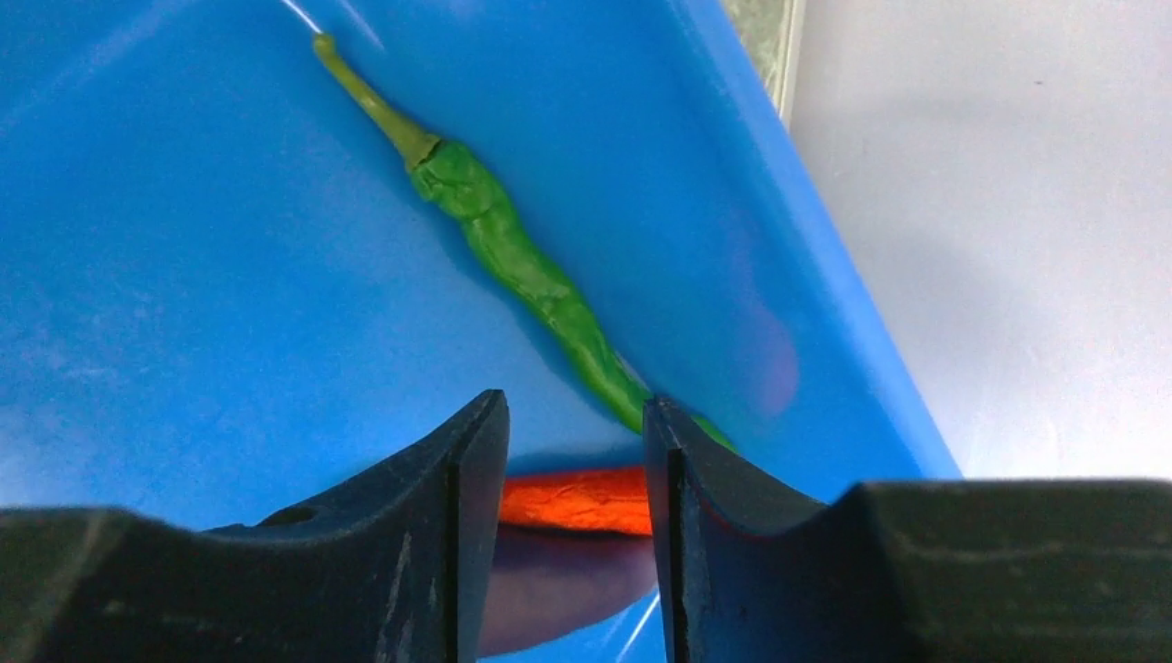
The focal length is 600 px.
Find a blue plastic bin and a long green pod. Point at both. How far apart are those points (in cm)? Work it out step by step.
Blue plastic bin: pixel (257, 321), depth ≈ 19.5 cm
Long green pod: pixel (454, 180), depth ≈ 20.5 cm
Offset in the image plane ≈ 7.9 cm
Depth offset = 20.5 − 19.5 = 1.0 cm
Straight-line distance = √(offset in the image plane² + depth offset²) = √(7.9² + 1.0²) = 8.0 cm
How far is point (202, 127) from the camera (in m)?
0.18
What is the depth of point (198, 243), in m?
0.18
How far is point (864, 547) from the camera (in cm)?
3.3
